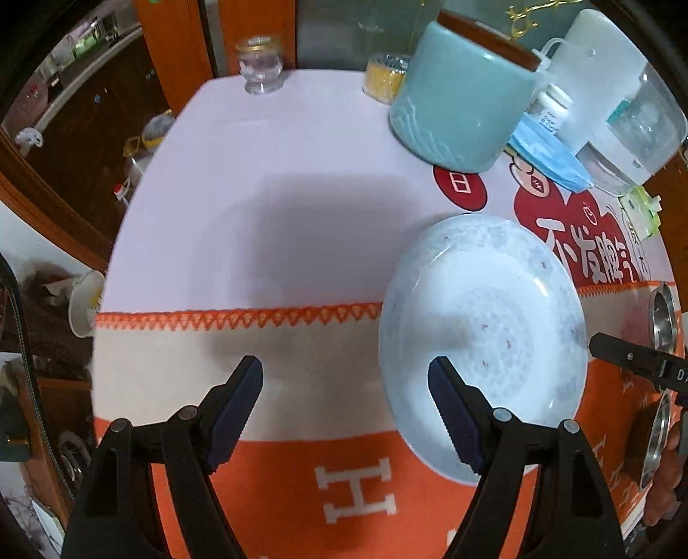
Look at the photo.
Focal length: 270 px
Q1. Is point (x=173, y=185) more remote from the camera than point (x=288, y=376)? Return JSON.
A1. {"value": true}

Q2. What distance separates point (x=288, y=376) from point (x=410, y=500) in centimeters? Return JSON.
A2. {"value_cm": 11.3}

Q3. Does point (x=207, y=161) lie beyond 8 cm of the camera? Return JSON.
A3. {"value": true}

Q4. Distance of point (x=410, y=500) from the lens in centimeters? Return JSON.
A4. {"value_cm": 12.5}

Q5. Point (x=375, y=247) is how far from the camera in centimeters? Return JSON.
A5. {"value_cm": 17.4}

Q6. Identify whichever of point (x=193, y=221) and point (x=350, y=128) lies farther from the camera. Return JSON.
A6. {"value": "point (x=350, y=128)"}

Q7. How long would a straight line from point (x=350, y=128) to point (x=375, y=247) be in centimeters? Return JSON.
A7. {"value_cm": 12.8}

